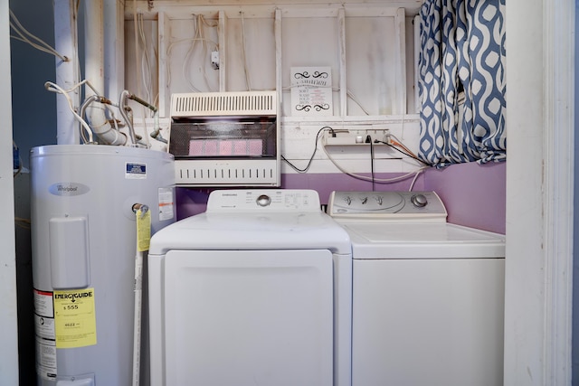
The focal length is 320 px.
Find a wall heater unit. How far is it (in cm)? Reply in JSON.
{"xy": [225, 138], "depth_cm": 177.7}
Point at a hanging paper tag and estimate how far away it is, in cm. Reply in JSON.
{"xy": [143, 229], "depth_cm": 123.1}
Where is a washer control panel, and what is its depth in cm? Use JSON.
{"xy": [386, 205], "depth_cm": 163.2}
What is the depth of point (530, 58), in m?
0.944
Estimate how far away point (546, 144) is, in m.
0.912
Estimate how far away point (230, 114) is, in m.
1.770
